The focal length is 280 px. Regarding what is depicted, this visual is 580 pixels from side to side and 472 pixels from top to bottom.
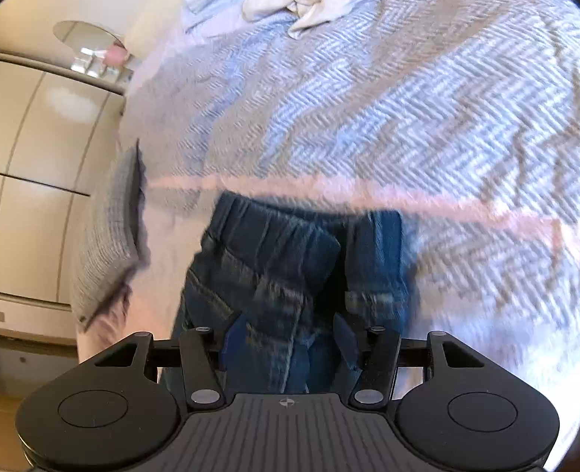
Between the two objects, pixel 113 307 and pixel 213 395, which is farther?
pixel 113 307

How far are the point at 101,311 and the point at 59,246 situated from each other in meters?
1.499

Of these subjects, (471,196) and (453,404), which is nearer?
(453,404)

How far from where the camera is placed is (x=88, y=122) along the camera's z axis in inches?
57.54

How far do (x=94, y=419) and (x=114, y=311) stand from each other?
637mm

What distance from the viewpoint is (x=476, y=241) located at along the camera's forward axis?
132 mm

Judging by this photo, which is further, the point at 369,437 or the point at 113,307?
the point at 113,307

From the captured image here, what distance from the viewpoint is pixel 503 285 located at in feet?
0.373

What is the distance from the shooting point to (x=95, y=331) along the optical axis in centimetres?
54.2

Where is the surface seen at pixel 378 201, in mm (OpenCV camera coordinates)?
(62, -25, 188)

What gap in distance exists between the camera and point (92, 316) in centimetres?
52.9

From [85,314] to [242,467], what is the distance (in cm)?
70.8

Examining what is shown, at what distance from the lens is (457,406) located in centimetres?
4.5

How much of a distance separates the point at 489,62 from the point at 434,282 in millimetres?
148

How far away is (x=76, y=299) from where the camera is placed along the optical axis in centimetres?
50.4

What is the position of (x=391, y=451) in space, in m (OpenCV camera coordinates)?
(0.019, 0.040, 0.037)

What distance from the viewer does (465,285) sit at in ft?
0.429
